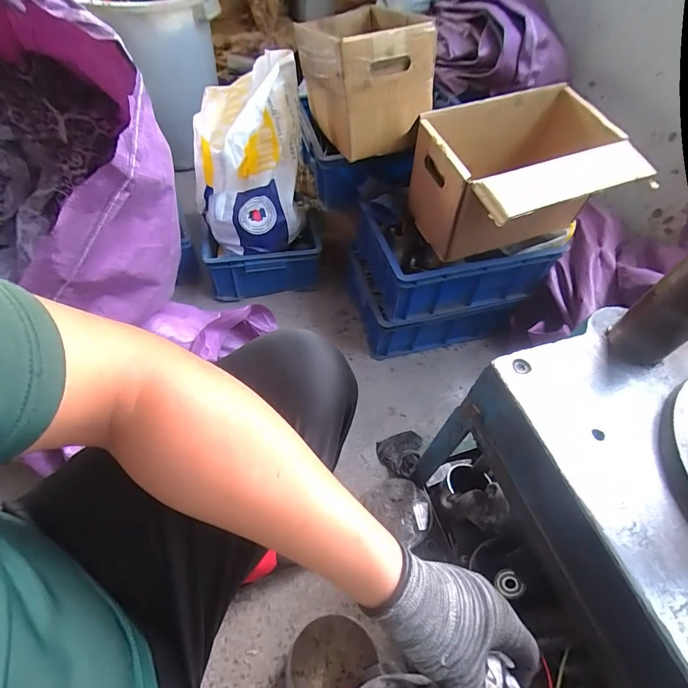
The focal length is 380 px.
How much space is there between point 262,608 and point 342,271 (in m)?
0.768

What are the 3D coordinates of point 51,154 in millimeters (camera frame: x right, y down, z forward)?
(-479, -311, 630)

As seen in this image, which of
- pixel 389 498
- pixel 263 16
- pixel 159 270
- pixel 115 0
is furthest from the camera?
pixel 263 16

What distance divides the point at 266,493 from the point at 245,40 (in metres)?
1.677

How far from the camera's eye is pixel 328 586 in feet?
2.230

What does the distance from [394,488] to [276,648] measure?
320 mm

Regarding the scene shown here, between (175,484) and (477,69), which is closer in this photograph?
(175,484)

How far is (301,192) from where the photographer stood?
1002 millimetres

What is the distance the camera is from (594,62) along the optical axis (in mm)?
1004

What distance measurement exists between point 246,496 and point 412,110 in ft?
2.432

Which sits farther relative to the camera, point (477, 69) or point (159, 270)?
point (477, 69)

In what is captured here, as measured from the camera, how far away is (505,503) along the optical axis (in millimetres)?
630

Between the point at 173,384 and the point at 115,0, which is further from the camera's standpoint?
the point at 115,0

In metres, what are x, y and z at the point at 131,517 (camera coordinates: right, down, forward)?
(-0.209, 0.171, 0.378)

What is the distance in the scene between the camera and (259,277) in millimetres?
1005

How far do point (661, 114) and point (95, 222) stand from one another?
117.0 cm

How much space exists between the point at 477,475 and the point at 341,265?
0.619 meters

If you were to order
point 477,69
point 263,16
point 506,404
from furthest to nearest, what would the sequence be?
point 263,16, point 477,69, point 506,404

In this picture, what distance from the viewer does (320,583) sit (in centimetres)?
68.2

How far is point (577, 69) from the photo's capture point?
3.406 ft

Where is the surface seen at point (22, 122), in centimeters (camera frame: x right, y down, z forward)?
(-50.8, -35.1, 60.9)

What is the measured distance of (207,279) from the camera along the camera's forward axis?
1.093m

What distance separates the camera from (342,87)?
27.68 inches
